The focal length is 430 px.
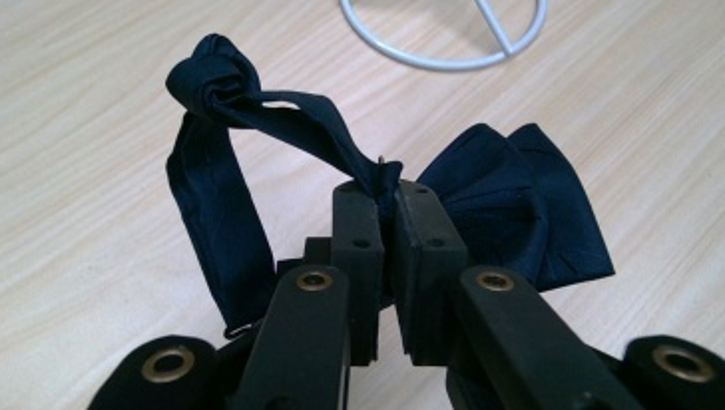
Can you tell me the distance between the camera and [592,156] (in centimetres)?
24.7

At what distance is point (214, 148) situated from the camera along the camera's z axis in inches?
4.72

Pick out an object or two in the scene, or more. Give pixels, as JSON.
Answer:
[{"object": "navy bow tie", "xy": [514, 202]}]

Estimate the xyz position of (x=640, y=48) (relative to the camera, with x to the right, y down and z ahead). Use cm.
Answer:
(17.8, -10.0, 28.3)

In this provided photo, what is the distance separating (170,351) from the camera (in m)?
0.062

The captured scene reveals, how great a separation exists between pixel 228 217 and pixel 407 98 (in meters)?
0.164

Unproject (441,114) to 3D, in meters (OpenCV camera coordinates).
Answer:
(0.046, -0.053, 0.255)

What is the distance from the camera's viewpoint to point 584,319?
0.208 metres

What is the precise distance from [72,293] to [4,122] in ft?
0.384

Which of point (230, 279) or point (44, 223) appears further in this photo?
point (44, 223)

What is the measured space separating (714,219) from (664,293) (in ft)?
0.182

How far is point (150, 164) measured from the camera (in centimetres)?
23.3

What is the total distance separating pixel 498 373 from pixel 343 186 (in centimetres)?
7.8

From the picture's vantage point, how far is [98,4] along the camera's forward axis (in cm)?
28.1

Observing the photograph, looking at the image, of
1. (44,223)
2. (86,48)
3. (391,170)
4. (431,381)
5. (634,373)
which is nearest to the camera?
(634,373)

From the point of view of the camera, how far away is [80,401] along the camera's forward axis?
183mm

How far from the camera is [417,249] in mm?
84

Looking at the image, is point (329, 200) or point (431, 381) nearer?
point (431, 381)
